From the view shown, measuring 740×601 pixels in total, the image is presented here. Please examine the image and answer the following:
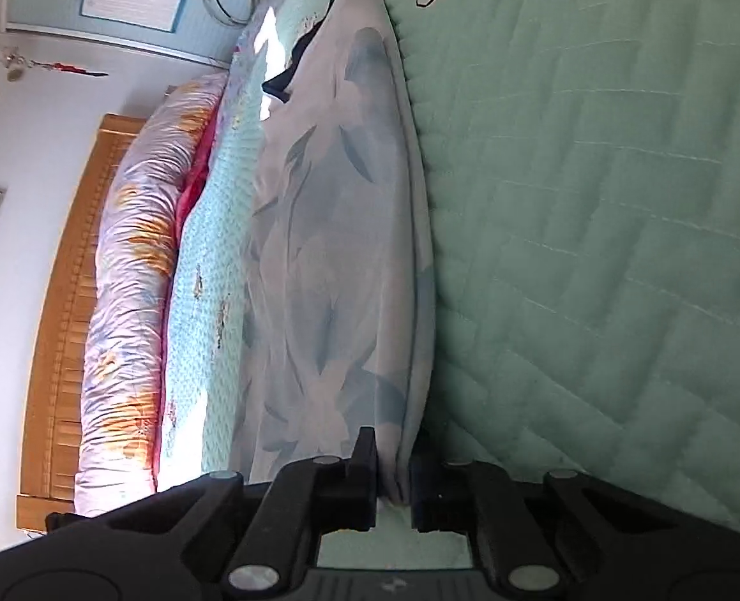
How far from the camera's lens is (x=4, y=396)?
136.9 centimetres

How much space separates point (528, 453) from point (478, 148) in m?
0.095

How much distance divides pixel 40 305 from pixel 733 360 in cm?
203.4

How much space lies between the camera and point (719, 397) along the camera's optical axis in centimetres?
6.6

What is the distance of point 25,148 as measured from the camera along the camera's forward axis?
1.731 m

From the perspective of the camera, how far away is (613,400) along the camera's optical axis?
8.8 centimetres

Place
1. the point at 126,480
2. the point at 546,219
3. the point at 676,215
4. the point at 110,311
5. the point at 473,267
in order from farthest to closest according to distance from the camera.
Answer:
the point at 110,311
the point at 126,480
the point at 473,267
the point at 546,219
the point at 676,215

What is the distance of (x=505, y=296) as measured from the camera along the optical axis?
125 millimetres

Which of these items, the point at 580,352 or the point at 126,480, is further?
the point at 126,480

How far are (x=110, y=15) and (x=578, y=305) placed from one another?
291.9cm

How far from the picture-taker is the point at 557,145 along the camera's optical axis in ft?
0.372

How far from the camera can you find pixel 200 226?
1182mm

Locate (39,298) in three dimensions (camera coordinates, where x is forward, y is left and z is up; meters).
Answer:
(1.575, 1.325, 0.030)

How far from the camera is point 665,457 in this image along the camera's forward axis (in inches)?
2.88

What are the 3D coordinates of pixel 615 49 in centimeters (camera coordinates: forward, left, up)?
(9.6, -6.0, 6.5)

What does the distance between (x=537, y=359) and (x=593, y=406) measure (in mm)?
21

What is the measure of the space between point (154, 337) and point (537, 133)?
1.244 m

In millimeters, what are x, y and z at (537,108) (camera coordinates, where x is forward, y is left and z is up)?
(122, -47, 56)

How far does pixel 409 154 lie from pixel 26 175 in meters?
2.268

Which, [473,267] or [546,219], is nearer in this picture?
[546,219]

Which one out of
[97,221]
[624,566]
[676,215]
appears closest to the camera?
[624,566]

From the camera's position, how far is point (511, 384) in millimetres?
117

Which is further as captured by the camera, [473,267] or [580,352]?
[473,267]
